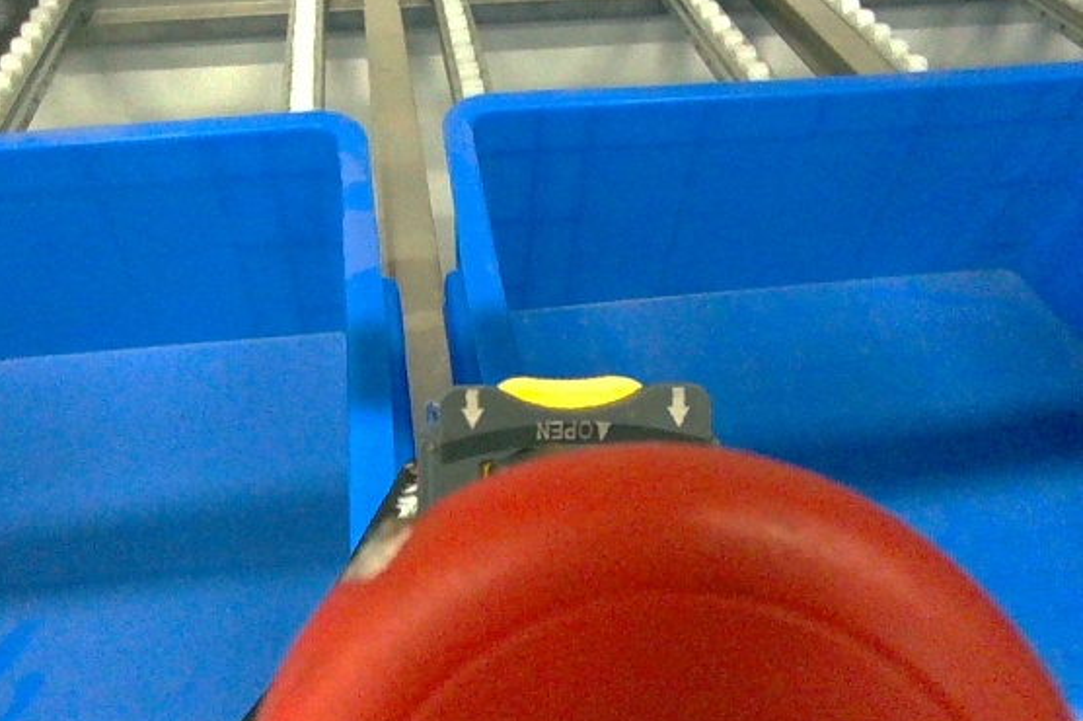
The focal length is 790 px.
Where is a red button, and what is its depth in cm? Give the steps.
Position in the image: (655, 607)
Edges: (326, 602), (994, 602)
Apparent size = 994 − 326 = 668 px
True size ≈ 6.0 cm
Depth = focal length × true size ÷ apparent size = 790 × 6.0 ÷ 668 = 7.1 cm
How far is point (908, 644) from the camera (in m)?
0.07
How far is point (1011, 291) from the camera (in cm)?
54.9
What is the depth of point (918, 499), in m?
0.44
